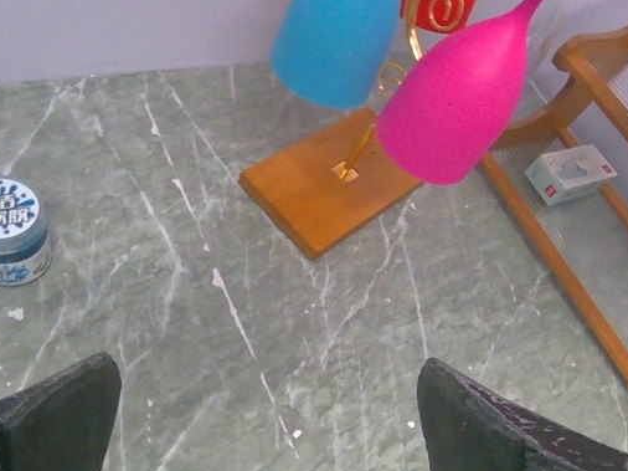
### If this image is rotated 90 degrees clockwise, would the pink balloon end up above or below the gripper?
Below.

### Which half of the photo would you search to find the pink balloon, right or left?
Right.

